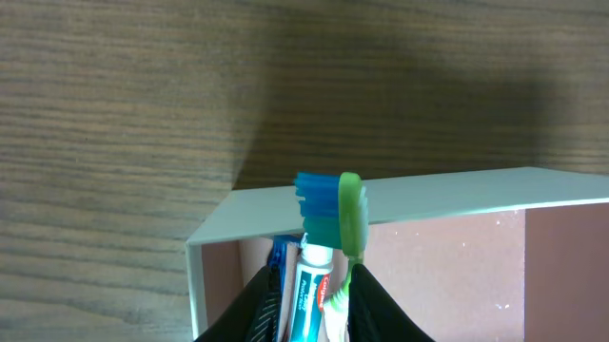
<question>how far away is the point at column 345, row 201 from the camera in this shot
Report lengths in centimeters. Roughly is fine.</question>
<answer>~8 centimeters.</answer>
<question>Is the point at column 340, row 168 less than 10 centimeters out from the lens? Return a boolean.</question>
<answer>False</answer>
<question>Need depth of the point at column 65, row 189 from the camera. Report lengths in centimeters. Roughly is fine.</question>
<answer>~18 centimeters.</answer>
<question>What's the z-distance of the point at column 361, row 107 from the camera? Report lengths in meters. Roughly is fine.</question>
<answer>~0.19 meters.</answer>
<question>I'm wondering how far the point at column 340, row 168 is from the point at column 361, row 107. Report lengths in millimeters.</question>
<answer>~39 millimeters.</answer>
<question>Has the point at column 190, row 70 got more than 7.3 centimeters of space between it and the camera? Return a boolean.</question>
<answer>True</answer>
